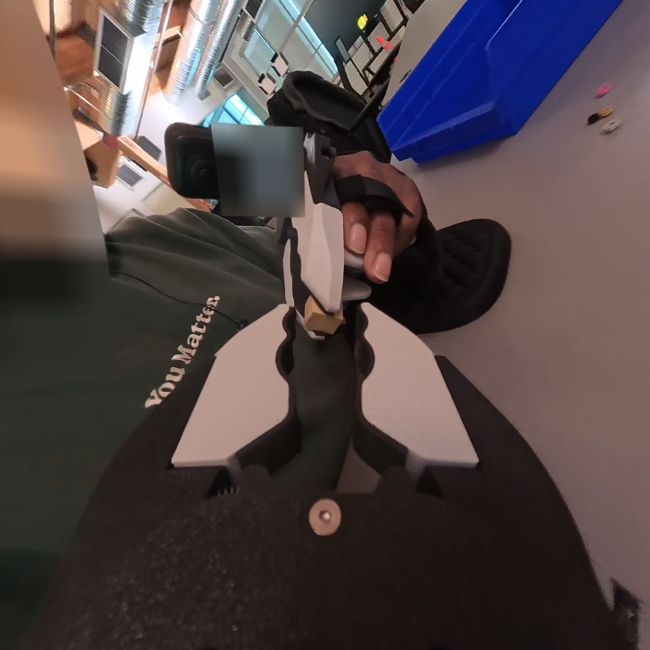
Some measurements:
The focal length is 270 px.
viewer distance to point (55, 533) ... 17.4 cm
viewer distance to point (31, 578) ... 16.7 cm
viewer distance to point (482, 380) ... 19.8 cm
